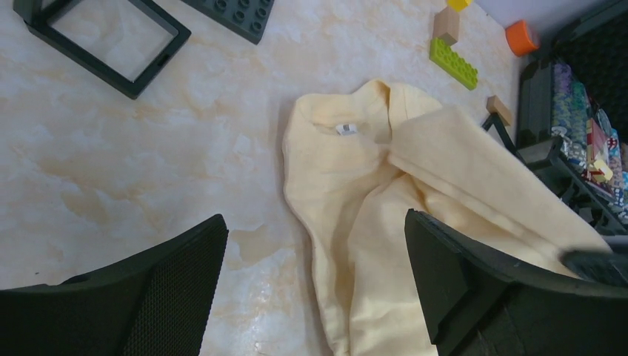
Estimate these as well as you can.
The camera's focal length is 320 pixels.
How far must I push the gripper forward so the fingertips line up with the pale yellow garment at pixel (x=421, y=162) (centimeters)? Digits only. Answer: 9.1
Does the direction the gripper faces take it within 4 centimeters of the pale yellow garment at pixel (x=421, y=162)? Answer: nope
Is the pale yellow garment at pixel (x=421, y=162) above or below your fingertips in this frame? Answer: above
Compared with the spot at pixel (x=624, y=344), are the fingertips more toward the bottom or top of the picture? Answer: top
